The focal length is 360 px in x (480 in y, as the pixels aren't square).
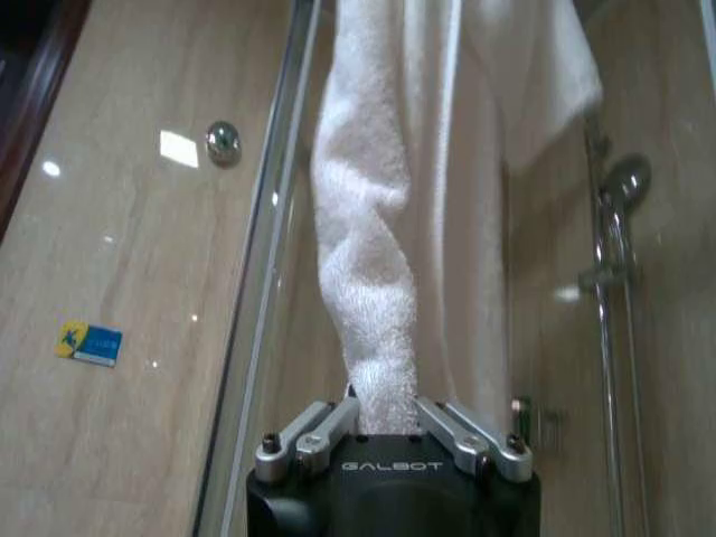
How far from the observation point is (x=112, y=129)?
93.8cm

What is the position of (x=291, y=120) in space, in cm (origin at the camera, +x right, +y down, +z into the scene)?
(-12.3, -19.7, 61.5)

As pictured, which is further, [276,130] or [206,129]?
[206,129]

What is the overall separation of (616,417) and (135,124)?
4.237ft

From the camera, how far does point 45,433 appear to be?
0.77m

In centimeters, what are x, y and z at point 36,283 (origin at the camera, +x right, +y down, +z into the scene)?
(-74.8, 1.3, 82.3)

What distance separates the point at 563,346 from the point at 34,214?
4.479 feet

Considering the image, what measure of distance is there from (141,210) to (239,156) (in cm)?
27.4

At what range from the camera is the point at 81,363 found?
817 mm

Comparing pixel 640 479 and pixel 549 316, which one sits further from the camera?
pixel 549 316

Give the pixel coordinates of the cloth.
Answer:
(374, 281)

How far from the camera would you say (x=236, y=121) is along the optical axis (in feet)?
3.44

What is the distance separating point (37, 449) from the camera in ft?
2.50

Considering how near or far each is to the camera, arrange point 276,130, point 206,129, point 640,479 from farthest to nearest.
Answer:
point 206,129
point 640,479
point 276,130

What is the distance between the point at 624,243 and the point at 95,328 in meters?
1.21

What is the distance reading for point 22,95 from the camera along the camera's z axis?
879mm

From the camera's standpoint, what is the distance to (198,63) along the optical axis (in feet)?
3.44

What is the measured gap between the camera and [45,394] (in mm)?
784
